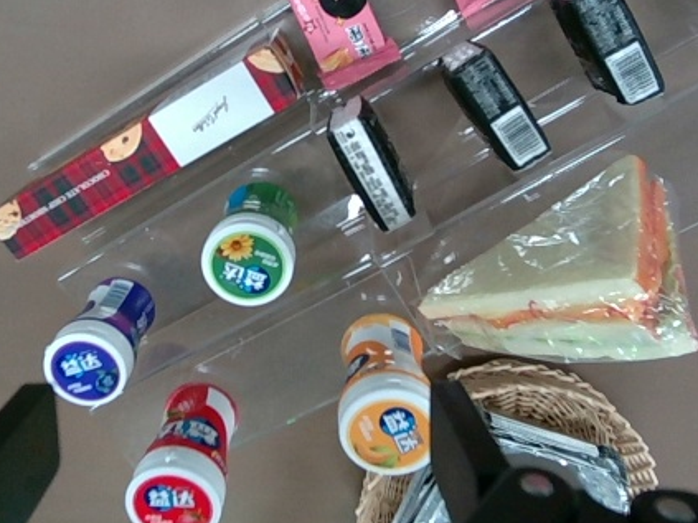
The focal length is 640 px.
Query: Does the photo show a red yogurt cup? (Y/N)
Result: Y
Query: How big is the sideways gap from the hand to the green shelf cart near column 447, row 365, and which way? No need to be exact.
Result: not in the image
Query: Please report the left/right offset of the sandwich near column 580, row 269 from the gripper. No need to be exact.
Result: 146 millimeters to the right
